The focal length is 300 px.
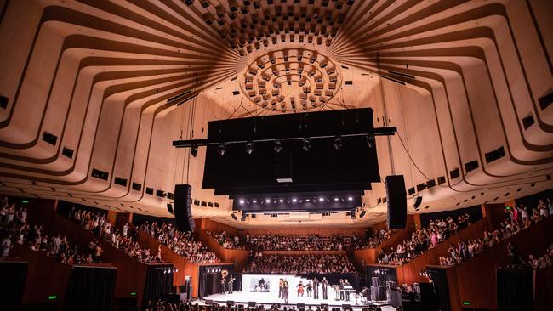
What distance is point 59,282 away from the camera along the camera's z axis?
426 inches

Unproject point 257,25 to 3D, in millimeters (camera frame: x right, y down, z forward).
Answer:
(-690, -4680, 10672)

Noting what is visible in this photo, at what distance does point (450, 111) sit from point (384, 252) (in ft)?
43.0

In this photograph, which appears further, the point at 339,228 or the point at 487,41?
the point at 339,228

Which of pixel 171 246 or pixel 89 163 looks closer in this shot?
pixel 89 163

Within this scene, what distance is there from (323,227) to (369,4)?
2221 centimetres

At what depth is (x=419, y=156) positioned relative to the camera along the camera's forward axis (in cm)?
1382

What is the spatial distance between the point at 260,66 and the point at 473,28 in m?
7.90

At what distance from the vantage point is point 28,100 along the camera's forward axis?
319 inches

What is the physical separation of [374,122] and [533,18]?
36.9 ft

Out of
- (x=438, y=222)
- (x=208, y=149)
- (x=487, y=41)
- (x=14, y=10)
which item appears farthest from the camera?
(x=438, y=222)

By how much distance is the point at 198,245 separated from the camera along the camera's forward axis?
2103 centimetres

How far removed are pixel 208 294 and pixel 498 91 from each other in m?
18.8

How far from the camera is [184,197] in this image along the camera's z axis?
1093 cm

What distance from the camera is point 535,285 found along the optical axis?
27.3ft

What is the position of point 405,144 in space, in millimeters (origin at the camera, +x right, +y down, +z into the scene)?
(6555, -541, 15047)

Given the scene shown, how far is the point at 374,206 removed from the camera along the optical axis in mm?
19062

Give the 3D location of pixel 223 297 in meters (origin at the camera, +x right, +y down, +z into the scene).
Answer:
(-3.28, 8.79, 18.25)

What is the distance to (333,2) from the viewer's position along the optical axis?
940 centimetres

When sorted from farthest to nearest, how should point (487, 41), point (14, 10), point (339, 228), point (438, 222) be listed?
point (339, 228) > point (438, 222) > point (487, 41) > point (14, 10)

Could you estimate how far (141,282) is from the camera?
1379 centimetres

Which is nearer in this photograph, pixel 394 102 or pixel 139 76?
pixel 139 76

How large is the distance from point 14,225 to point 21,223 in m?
0.73
